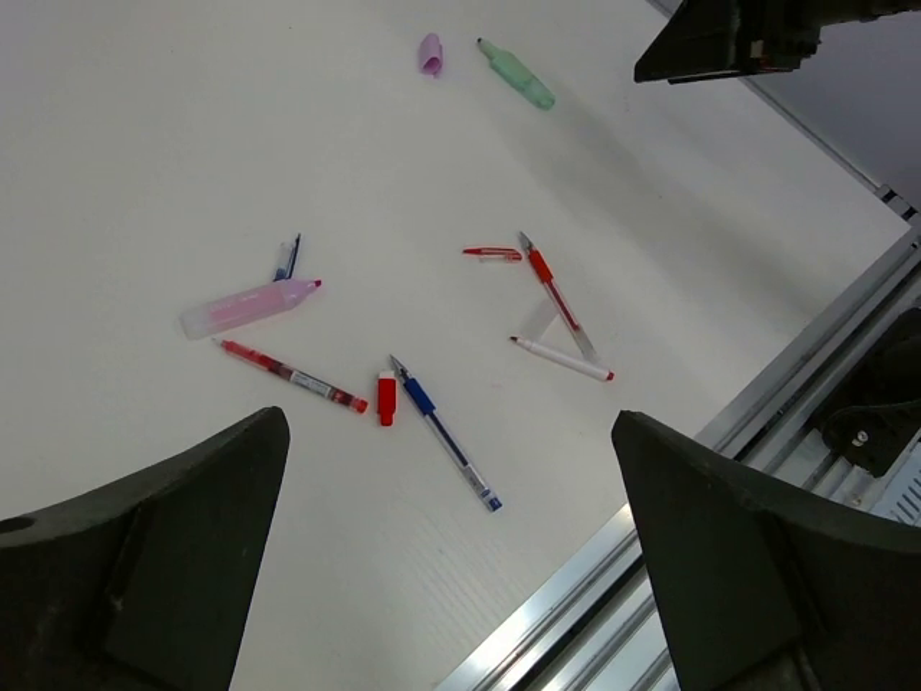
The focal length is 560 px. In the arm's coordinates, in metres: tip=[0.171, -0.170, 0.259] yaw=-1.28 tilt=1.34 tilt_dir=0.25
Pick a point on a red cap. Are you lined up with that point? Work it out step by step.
Red cap: at (389, 377)
Going straight down, the gripper lands at: (387, 550)
Gap right in the image: about -0.008 m
Gap up in the image: about 0.119 m
Image right, in the arm's axes = (cos(yaw), sin(yaw)) = (cos(-1.28), sin(-1.28)) = (0.287, -0.958)
Image up, in the arm's axes = (-sin(yaw), cos(yaw)) = (0.958, 0.287)
Move = gap right * image right + gap up * image up = -0.008 * (0.287, -0.958) + 0.119 * (0.958, 0.287) = (0.112, 0.042) m
Goal = tip + move = (0.171, -0.170) + (0.112, 0.042) = (0.283, -0.128) m
Length of the move = sqrt(0.112^2 + 0.042^2) = 0.120 m
Lined up (within 0.02 m)? 0.120 >= 0.02, so no
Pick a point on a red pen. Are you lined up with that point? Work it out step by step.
Red pen: at (536, 258)
Going straight down, the gripper lands at: (387, 550)
Gap right in the image: about 0.111 m
Gap up in the image: about 0.245 m
Image right, in the arm's axes = (cos(yaw), sin(yaw)) = (cos(-1.28), sin(-1.28)) = (0.287, -0.958)
Image up, in the arm's axes = (-sin(yaw), cos(yaw)) = (0.958, 0.287)
Move = gap right * image right + gap up * image up = 0.111 * (0.287, -0.958) + 0.245 * (0.958, 0.287) = (0.267, -0.036) m
Goal = tip + move = (0.171, -0.170) + (0.267, -0.036) = (0.438, -0.206) m
Length of the move = sqrt(0.267^2 + (-0.036)^2) = 0.269 m
Lined up (within 0.02 m)? 0.269 >= 0.02, so no
